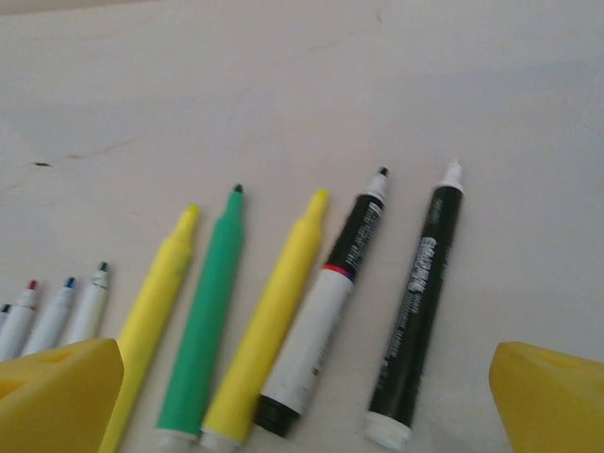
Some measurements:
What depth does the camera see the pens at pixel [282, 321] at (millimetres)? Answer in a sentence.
From the lens, the pens at pixel [282, 321] is about 147 millimetres away.
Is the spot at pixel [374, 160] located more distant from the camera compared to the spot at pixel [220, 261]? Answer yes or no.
yes
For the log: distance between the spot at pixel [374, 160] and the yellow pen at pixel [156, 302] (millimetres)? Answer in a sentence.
A straight line from the spot at pixel [374, 160] to the yellow pen at pixel [156, 302] would be 133 millimetres long.
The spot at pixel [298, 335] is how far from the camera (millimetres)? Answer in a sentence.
The depth of the spot at pixel [298, 335] is 141 millimetres.
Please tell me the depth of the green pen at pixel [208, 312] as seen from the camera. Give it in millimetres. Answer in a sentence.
The depth of the green pen at pixel [208, 312] is 152 millimetres.
